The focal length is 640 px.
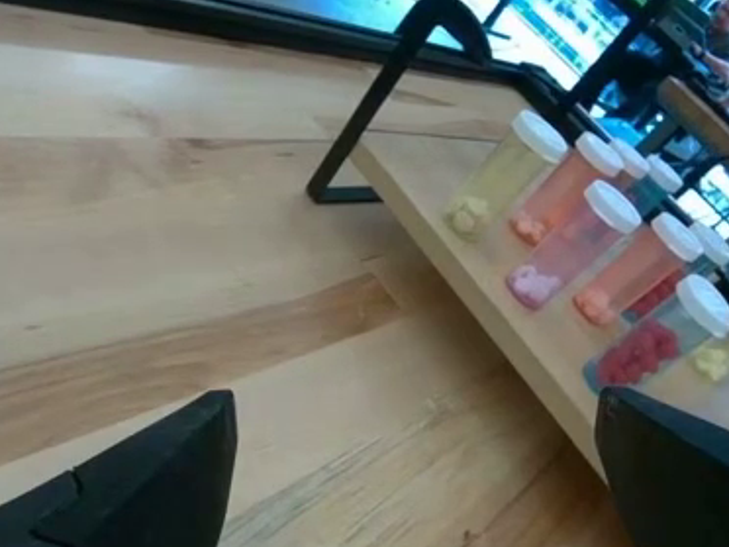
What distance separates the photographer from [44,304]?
0.209 metres

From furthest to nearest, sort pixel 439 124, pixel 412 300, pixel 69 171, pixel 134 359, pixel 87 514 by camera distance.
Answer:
pixel 439 124 > pixel 412 300 > pixel 69 171 > pixel 134 359 > pixel 87 514

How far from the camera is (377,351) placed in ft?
0.941

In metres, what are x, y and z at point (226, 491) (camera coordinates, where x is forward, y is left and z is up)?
(0.098, 0.022, -0.034)

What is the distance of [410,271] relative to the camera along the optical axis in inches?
13.64

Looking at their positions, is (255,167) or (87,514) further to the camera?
(255,167)

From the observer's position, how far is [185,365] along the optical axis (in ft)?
0.733

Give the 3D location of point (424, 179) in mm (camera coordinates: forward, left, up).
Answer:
(329, -30, 48)

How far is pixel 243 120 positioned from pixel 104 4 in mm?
93

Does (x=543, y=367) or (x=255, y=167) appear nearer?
(x=543, y=367)

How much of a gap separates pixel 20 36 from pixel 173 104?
7.3 centimetres

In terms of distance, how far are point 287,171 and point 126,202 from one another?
0.104 m

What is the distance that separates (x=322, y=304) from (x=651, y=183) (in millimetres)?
209

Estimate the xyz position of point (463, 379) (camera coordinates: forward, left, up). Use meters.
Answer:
(0.308, -0.048, -0.052)

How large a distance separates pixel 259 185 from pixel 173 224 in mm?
65

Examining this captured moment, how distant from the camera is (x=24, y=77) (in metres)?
0.279

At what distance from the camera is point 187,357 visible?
227 mm

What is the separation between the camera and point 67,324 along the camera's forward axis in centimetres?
20.8

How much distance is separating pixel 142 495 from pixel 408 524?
0.587 feet

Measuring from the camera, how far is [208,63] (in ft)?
1.235

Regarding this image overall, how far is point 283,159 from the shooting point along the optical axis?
351 millimetres

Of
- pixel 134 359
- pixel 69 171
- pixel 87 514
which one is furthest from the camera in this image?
pixel 69 171

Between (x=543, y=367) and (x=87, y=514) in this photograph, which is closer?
(x=87, y=514)
